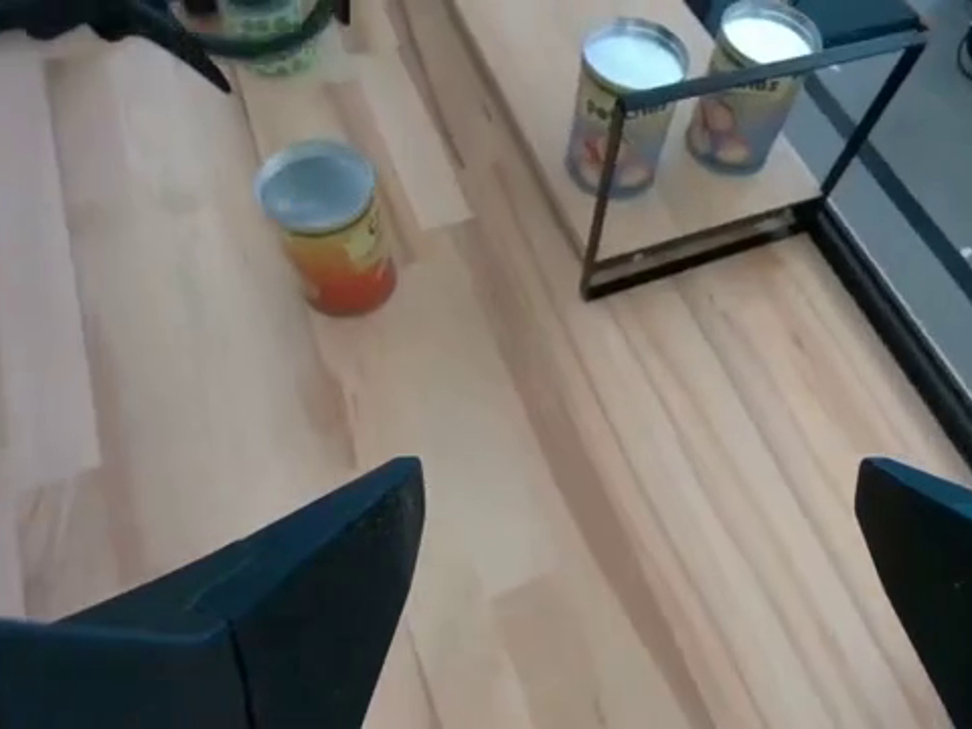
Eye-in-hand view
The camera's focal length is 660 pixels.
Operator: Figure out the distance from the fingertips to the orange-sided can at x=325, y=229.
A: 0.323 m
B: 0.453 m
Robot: A: 0.323 m
